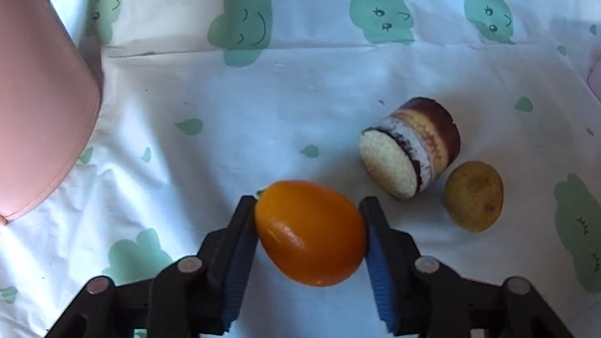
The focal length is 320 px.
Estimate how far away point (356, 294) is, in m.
0.103
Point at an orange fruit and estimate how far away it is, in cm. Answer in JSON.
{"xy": [310, 230], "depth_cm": 9.2}
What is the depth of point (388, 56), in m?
0.185
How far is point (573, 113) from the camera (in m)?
0.155
